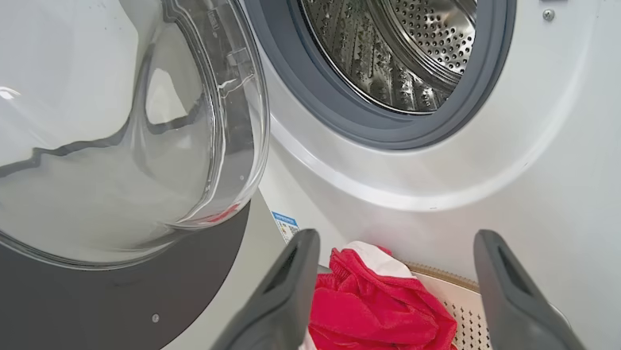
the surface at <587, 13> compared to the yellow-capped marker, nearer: Yellow-capped marker not visible.
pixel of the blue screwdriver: No blue screwdriver in this image.
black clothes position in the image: Not in frame.
